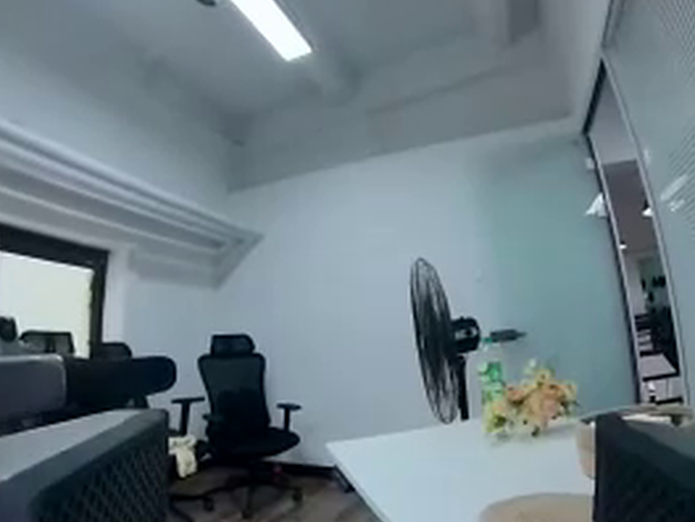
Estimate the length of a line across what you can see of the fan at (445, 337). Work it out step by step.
Physical size ~ 28.6 cm
Opposite edges: (416, 342), (478, 333)
Apparent size = sqrt((478 - 416)**2 + (342 - 333)**2) = 63 px
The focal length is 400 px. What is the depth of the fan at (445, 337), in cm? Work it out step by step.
Depth = focal length * physical size / apparent size = 400 * 28.6 / 63 = 181.6 cm
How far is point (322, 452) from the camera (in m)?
2.671
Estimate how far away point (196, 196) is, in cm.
318.2
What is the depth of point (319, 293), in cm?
297.9
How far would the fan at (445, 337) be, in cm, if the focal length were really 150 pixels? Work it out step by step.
Depth = focal length * physical size / apparent size = 150 * 28.6 / 63 = 68.1 cm
